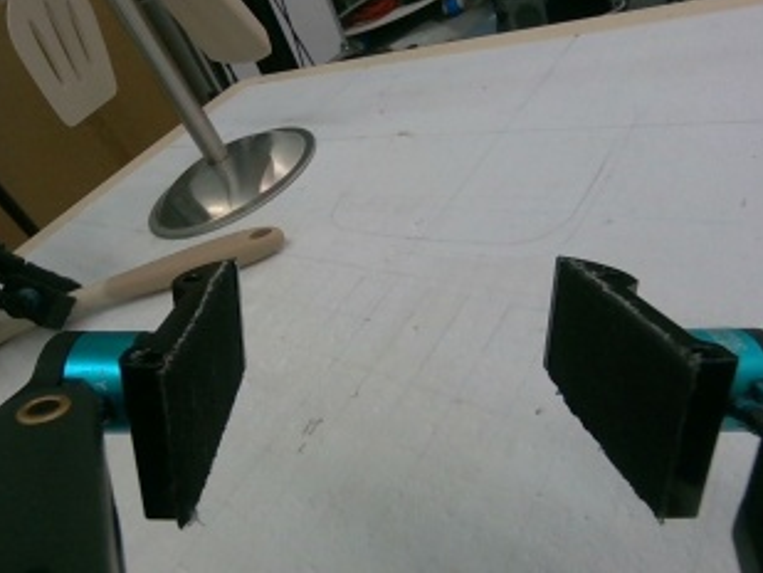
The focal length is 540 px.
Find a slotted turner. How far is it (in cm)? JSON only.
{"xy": [50, 20], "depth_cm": 36.4}
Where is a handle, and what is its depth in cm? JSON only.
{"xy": [250, 245], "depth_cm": 31.1}
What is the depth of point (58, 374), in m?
0.072
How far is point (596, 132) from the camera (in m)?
0.279
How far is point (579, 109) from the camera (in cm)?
30.2
